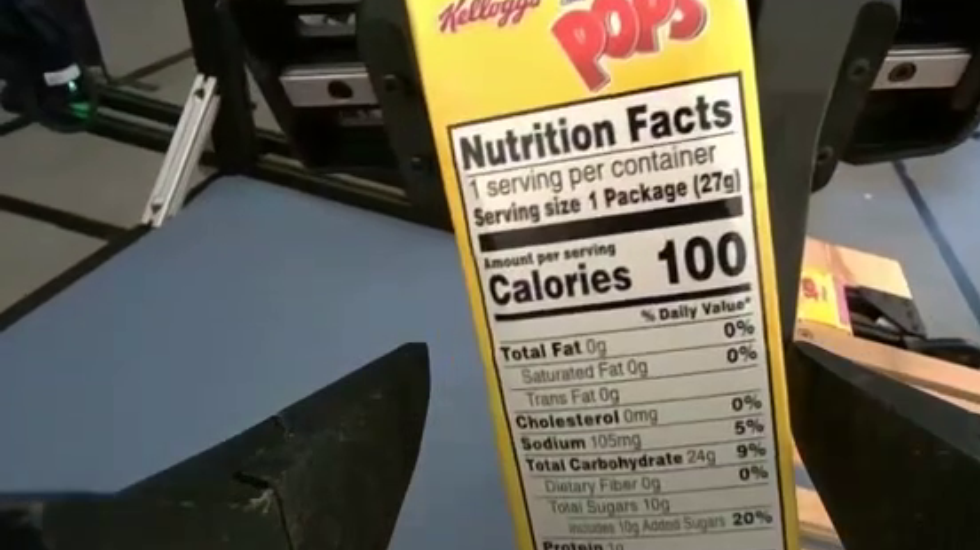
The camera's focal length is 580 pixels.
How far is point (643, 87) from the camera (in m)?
0.069
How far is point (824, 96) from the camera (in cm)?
11.2
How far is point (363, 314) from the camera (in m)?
0.500
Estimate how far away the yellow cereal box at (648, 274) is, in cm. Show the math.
True span ≈ 4.0 cm
Endpoints: (468, 292), (772, 263)
Span in pixels = sqrt((772 - 468)^2 + (292 - 263)^2) = 305 px
Distance = focal length * true span / span in pixels = 580 * 4.0 / 305 = 7.6 cm
